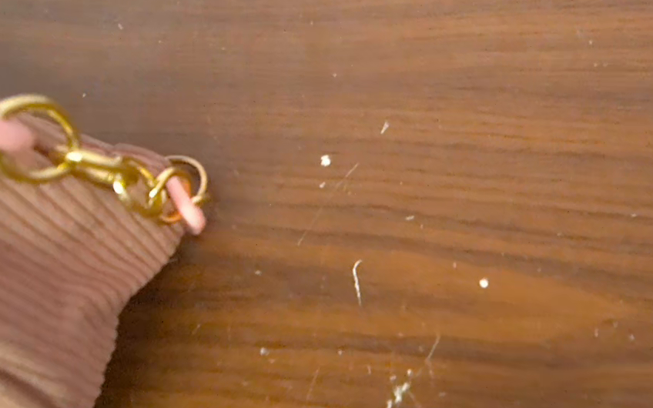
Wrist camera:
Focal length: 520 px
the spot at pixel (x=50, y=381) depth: 150 mm.
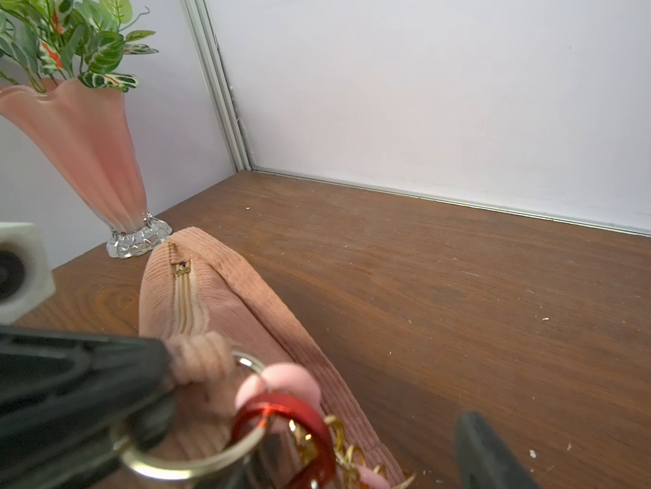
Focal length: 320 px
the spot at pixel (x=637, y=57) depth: 309 mm.
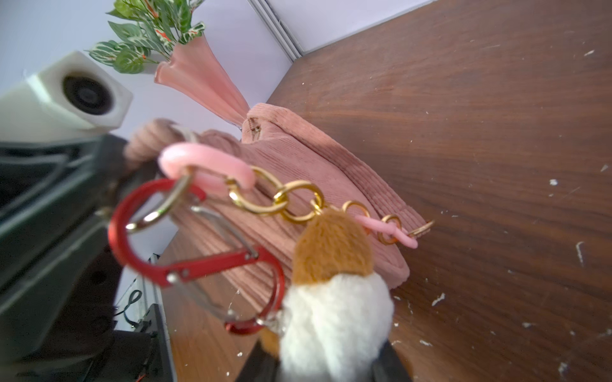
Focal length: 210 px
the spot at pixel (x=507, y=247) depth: 163 mm.
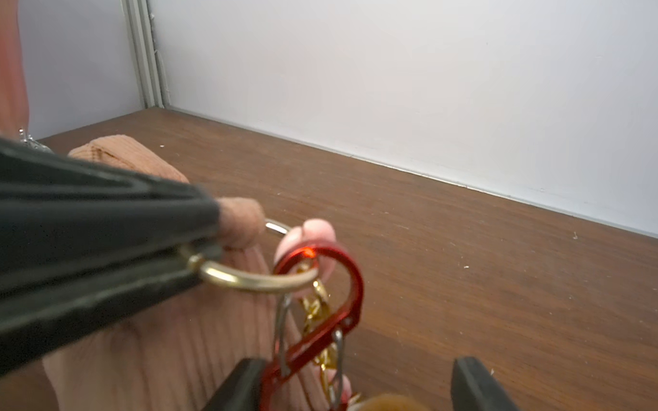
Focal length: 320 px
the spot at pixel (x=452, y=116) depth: 498 mm.
